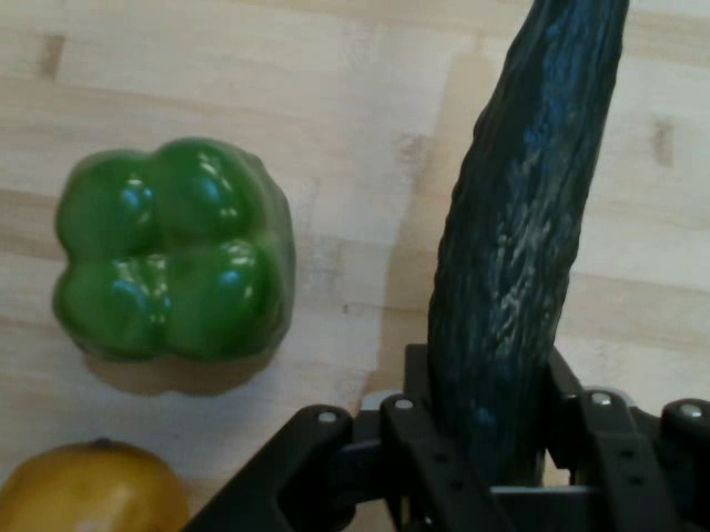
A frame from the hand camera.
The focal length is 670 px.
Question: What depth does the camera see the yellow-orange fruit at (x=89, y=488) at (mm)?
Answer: 183 millimetres.

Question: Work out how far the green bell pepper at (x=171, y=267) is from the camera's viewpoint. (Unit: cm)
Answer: 17.4 centimetres.

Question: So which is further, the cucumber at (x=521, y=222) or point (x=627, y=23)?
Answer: Point (x=627, y=23).

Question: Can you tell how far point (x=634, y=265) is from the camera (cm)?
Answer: 25.2 centimetres.

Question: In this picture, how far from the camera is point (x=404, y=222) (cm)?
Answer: 25.4 centimetres.

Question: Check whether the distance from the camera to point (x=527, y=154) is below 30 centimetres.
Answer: Yes.

